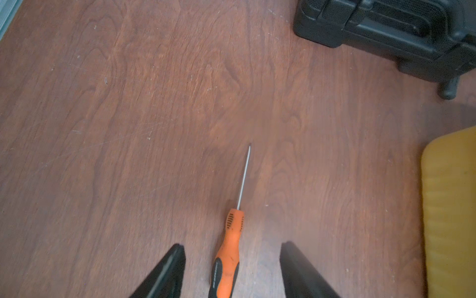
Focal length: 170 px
Say whether the small orange-and-black screwdriver at x=234, y=222 is less than 20cm from the pincer tips. Write 1 for yes and 0 for no.
1
